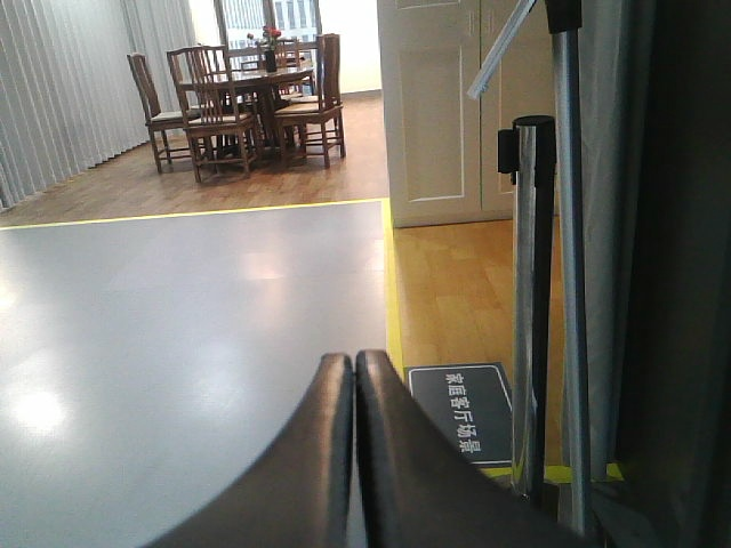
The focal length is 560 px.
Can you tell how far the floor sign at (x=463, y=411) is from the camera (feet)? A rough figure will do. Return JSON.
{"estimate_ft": 5}
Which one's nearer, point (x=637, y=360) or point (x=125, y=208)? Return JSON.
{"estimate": "point (x=637, y=360)"}
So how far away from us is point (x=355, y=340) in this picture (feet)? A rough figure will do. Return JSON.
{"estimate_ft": 6}
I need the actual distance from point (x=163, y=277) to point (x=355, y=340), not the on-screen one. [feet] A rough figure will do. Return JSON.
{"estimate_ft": 4}
